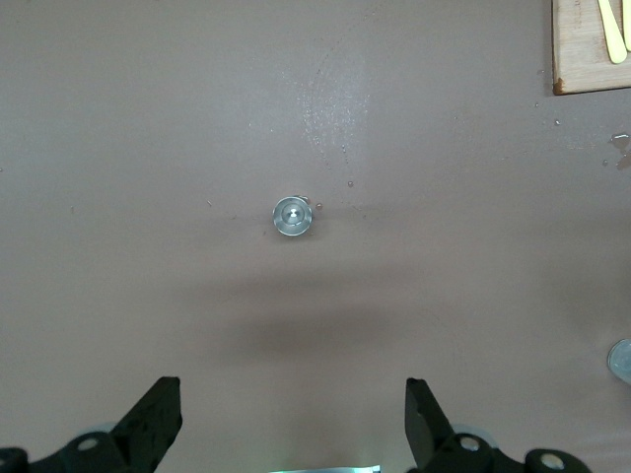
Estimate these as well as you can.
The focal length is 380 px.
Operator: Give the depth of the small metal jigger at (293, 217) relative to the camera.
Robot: 47.0 cm
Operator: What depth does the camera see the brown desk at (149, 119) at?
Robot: 55.5 cm
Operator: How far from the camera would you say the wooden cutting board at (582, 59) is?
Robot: 54.1 cm
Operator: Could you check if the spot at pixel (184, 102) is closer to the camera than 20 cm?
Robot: No
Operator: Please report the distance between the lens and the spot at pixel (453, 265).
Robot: 60.5 cm
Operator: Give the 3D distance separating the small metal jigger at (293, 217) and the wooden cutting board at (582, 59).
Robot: 47.3 cm
